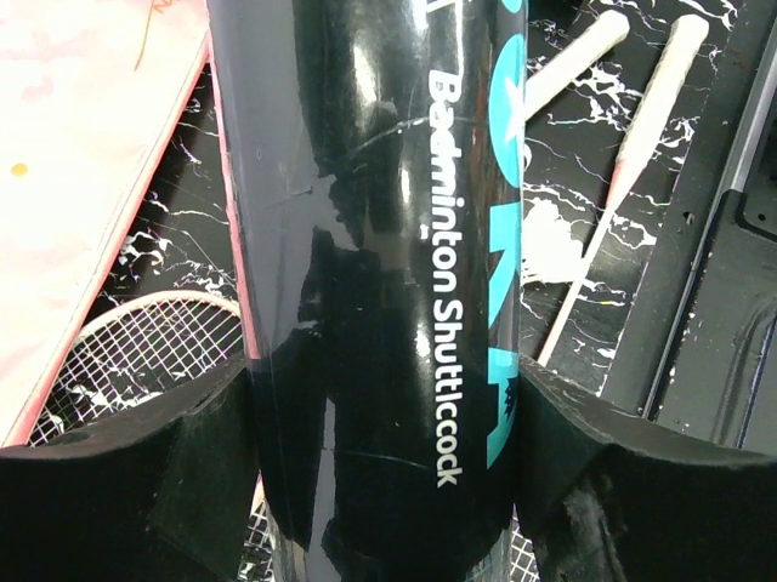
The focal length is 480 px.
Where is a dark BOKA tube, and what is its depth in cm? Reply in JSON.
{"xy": [370, 114], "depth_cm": 7.8}
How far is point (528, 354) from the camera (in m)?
0.360
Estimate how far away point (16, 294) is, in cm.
34.0
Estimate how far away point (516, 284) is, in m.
0.100
